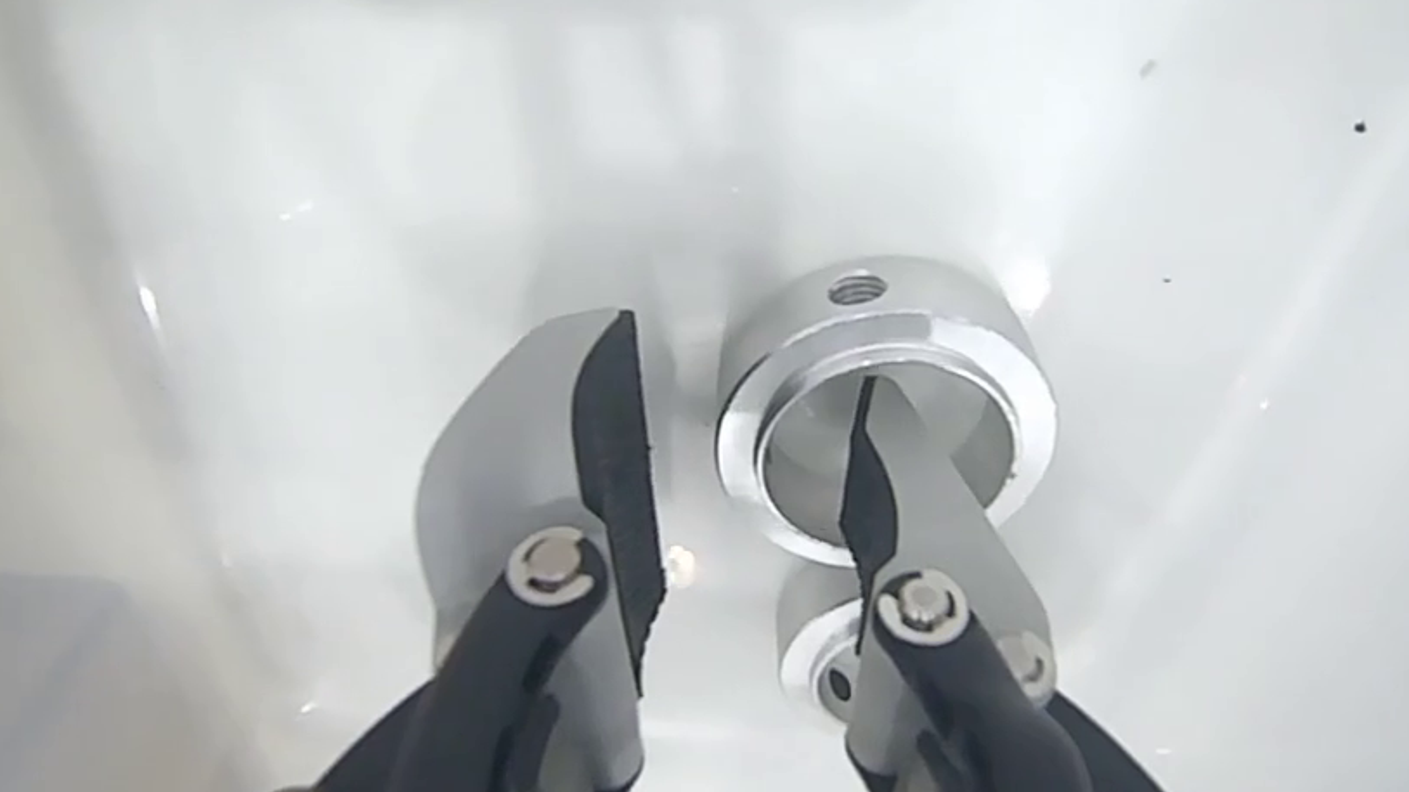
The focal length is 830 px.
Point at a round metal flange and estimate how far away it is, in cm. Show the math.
Position in the image: (924, 324)
Endpoints: (716, 448), (1037, 361)
Size in pixels = sqrt((1037 - 716)**2 + (448 - 361)**2) = 333 px
True size ~ 4.7 cm
Depth = focal length * true size / size in pixels = 830 * 4.7 / 333 = 11.7 cm
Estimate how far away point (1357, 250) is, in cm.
11.5
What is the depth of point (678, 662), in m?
0.170
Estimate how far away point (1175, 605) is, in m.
0.161
